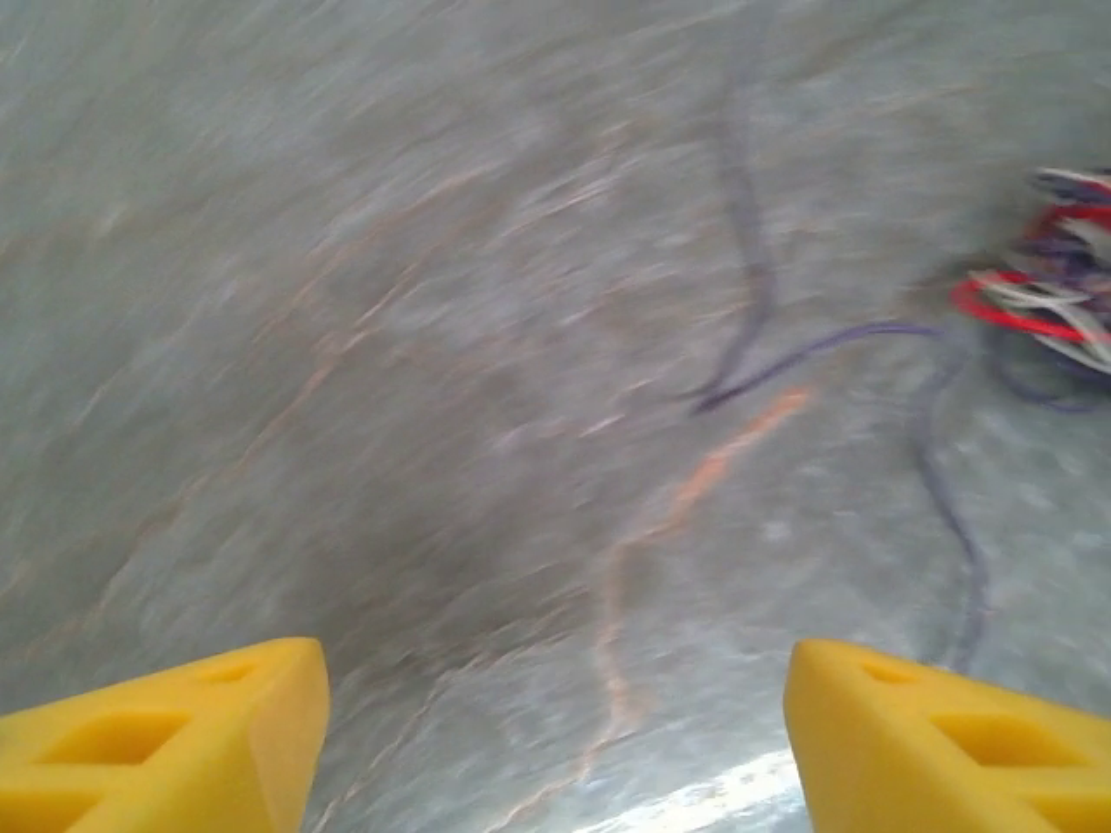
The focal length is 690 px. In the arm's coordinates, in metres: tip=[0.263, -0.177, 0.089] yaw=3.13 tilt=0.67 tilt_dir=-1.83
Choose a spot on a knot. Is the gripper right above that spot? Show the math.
Knot: at (1051, 285)
Where the gripper would land: (497, 618)
Offset right in the picture ≈ 0.165 m
Offset up in the picture ≈ 0.093 m
Picture right, in the arm's axes = (cos(yaw), sin(yaw)) = (cos(3.13), sin(3.13)) = (-1.000, 0.012)
Picture up, in the arm's axes = (-sin(yaw), cos(yaw)) = (-0.012, -1.000)
Move = offset right × picture right + offset up × picture up = 0.165 × (-1.000, 0.012) + 0.093 × (-0.012, -1.000) = (-0.166, -0.091) m
Goal = tip + move = (0.263, -0.177) + (-0.166, -0.091) = (0.097, -0.268) m
Length of the move = √((-0.166)² + (-0.091)²) = 0.189 m
Lined up (within 0.02 m)? 0.189 ≥ 0.02, so no
